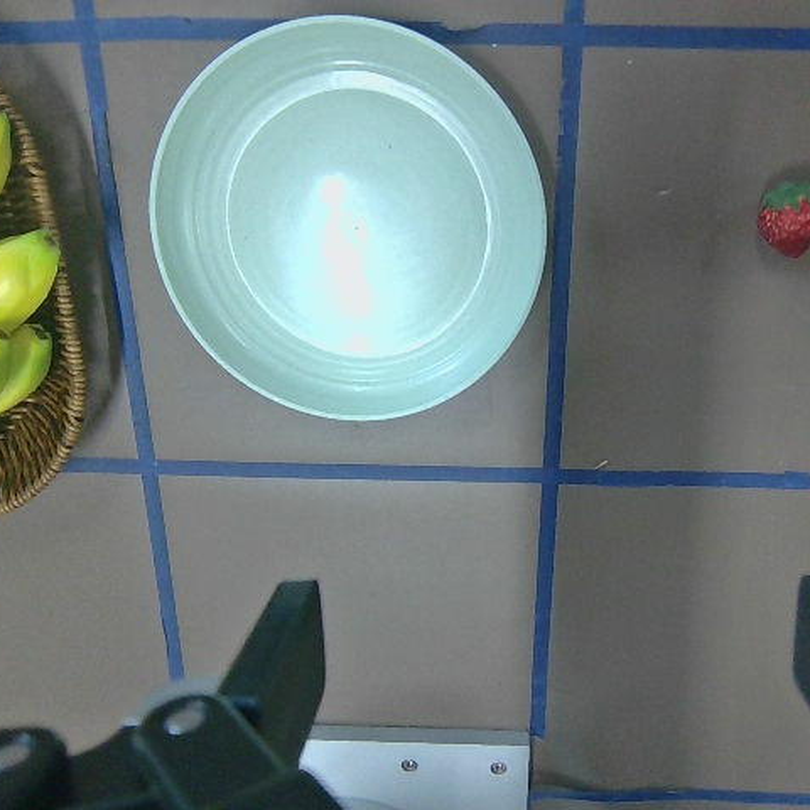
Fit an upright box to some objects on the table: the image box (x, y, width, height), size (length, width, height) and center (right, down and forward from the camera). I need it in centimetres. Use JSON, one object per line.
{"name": "light green plate", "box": [150, 17, 397, 403], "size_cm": [19.1, 19.1, 2.5], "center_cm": [-2.6, -8.9, 41.2]}

